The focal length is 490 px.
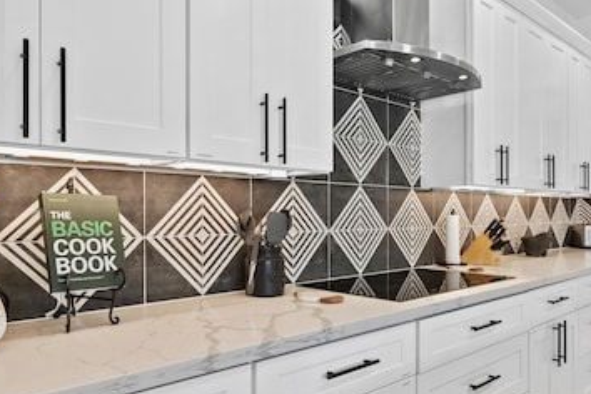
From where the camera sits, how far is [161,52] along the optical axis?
54.5 inches

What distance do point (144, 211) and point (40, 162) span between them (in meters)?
0.35

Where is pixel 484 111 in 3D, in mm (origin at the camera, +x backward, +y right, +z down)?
(-2734, 1053, -472)

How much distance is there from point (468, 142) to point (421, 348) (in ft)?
4.69

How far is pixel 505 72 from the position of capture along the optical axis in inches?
114

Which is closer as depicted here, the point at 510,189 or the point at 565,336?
the point at 565,336

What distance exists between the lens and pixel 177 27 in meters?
1.42

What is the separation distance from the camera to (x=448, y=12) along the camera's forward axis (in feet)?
8.93

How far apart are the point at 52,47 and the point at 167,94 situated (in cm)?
31

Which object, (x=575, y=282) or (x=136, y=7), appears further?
(x=575, y=282)

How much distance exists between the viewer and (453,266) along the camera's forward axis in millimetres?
2782

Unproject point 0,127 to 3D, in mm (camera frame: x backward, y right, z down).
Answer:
(-1111, -662, -153)

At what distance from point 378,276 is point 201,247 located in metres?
1.02

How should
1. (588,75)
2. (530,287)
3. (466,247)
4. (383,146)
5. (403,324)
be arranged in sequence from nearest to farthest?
(403,324) < (530,287) < (383,146) < (466,247) < (588,75)

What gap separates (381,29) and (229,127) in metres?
1.04

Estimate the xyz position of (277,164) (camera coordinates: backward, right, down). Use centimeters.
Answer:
(-167, -6, -11)

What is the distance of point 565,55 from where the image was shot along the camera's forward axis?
3.51 m

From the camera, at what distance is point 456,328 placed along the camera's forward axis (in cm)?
176

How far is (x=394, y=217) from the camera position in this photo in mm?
2648

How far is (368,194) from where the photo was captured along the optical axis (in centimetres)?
250

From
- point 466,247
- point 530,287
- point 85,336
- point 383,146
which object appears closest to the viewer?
point 85,336

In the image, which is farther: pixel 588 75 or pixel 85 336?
pixel 588 75

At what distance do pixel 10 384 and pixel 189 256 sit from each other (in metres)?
0.93
